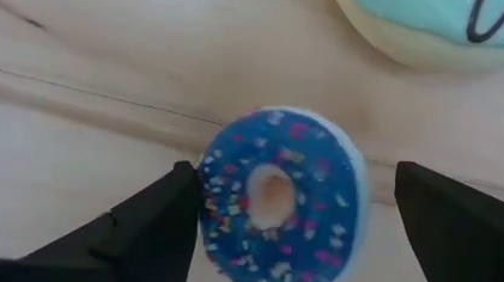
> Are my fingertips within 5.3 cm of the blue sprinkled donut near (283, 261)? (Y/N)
Y
